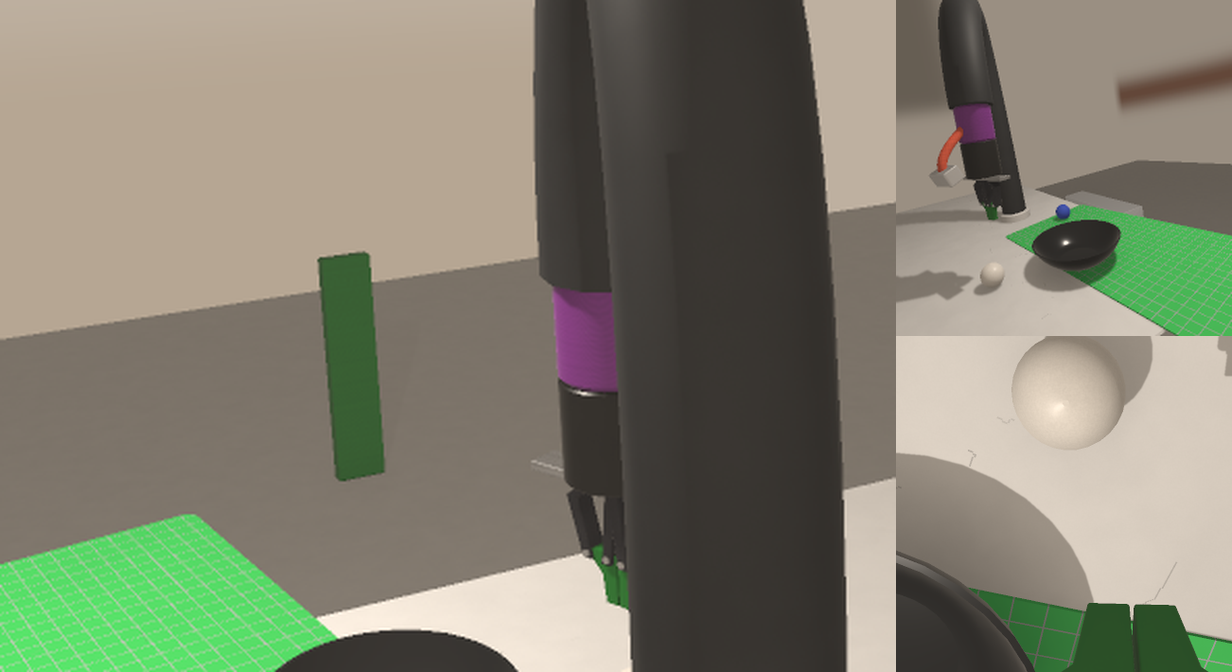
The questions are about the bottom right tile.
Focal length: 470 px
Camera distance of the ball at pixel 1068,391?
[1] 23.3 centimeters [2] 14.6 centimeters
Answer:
[2]
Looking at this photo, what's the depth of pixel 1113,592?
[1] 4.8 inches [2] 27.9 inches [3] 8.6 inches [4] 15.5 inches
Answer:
[3]
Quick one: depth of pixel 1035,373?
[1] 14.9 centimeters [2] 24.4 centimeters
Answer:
[1]
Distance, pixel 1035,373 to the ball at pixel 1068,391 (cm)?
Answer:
1.2 centimeters
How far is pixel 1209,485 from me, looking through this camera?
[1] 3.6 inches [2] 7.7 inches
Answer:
[2]
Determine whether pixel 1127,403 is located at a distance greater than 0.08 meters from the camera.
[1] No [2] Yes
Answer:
[2]
